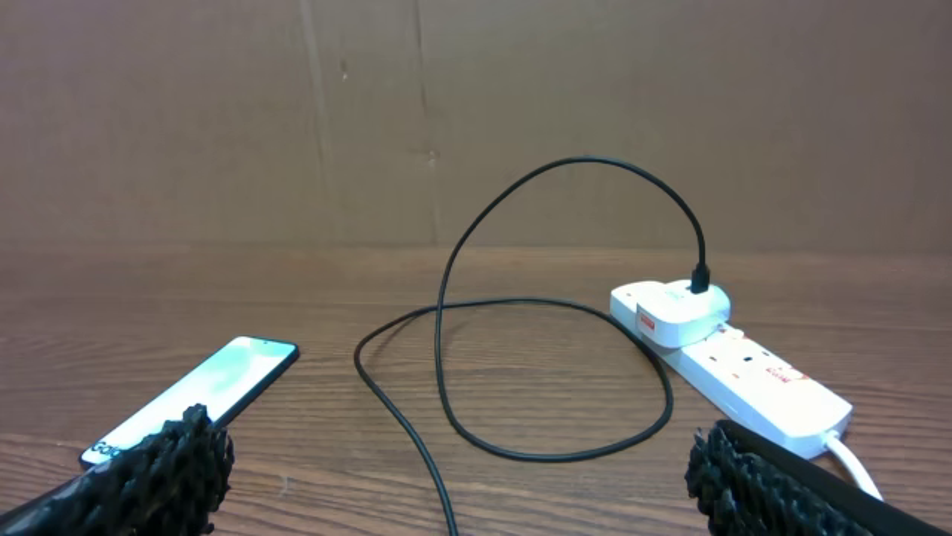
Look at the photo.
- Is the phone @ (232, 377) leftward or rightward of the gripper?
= left
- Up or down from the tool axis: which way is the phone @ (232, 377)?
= down
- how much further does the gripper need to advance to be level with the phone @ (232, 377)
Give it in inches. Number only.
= 10.1
